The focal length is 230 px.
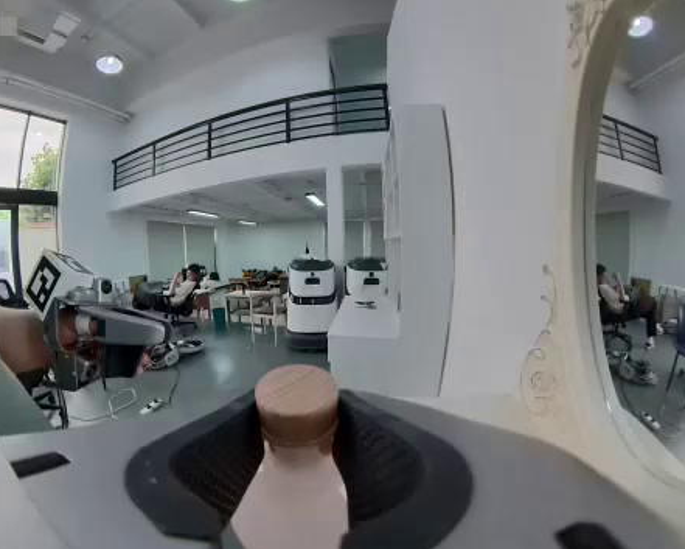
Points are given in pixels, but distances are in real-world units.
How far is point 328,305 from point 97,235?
18.829 feet

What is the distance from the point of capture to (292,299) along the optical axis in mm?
2695

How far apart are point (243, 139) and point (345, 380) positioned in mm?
4052

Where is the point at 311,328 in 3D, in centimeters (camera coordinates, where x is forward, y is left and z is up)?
(263.0, 34.5, -62.5)

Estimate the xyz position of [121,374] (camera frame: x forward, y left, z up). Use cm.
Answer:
(20.6, 27.9, -13.1)

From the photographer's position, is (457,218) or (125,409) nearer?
(457,218)

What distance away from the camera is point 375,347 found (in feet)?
3.898

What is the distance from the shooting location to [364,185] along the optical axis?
4.333 metres

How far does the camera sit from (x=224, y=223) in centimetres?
687.6

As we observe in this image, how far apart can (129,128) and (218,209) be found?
3.162m

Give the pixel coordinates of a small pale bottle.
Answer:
(289, 501)

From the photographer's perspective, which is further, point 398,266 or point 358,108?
point 358,108

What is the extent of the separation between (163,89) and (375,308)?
637.1 centimetres

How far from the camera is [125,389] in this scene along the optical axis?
1.475m

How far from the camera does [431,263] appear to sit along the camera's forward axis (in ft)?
3.639

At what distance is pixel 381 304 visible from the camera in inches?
73.48

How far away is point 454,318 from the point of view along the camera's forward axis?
42.73 inches

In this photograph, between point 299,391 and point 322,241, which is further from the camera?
point 322,241

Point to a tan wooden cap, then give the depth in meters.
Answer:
[300,405], 0.081 meters
